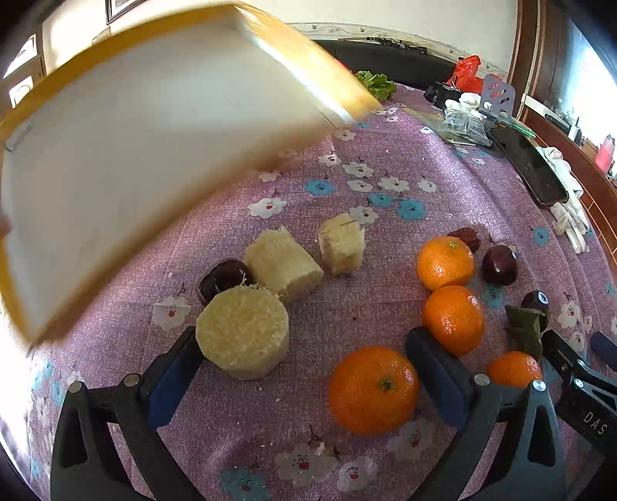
Distance between the spot at 436,191 and the spot at 433,205 please
(in m) 0.024 m
Which is the more faraway one, the spot at 409,73 or the spot at 436,191? the spot at 409,73
Has the spot at 345,283 got more than 0.3 m of space between it and the camera? nope
From the camera's point of view, which is nearer: the spot at 304,442 or the spot at 451,131? the spot at 304,442
